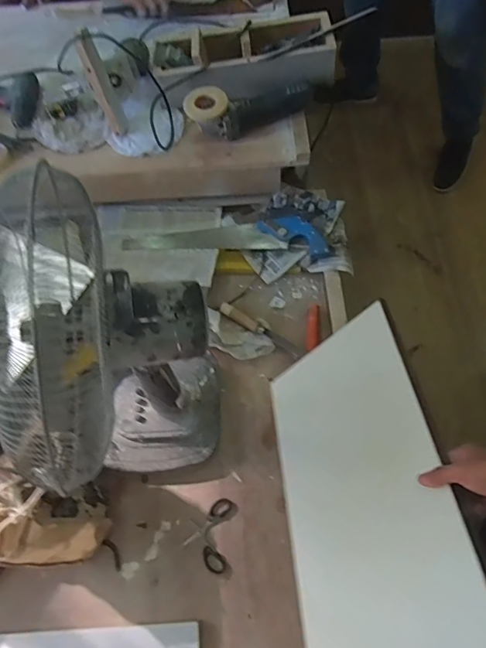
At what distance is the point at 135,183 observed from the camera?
1116 mm

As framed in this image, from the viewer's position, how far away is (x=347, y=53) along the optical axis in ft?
5.994

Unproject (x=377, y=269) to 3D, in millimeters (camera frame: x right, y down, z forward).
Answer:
(446, -181, 1554)

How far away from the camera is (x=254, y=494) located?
0.936m

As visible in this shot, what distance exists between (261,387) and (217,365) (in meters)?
0.109

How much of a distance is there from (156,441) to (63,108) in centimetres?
83.5

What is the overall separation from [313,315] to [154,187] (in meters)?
0.493

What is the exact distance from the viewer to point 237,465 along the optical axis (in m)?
0.958

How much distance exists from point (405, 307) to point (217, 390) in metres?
0.768

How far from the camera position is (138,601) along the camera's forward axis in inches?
33.65

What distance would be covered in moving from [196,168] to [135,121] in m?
0.196

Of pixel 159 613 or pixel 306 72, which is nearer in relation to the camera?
pixel 159 613

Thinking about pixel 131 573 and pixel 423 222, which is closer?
pixel 131 573

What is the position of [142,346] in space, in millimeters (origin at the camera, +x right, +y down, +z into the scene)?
(-128, 29, 597)

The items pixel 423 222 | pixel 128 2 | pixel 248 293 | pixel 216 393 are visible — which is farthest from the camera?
pixel 423 222

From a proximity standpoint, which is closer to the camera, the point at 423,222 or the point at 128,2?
the point at 128,2

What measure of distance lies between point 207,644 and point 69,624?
0.255 meters

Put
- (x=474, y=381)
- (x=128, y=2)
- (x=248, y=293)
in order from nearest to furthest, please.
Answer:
(x=248, y=293) < (x=128, y=2) < (x=474, y=381)

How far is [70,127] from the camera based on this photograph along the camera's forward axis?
1148mm

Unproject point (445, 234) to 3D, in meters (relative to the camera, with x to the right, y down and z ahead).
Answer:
(0.705, -0.312, 1.630)

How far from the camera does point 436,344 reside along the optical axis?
56.95 inches

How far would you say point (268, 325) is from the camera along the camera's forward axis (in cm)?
107.7

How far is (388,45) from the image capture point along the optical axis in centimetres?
182.4
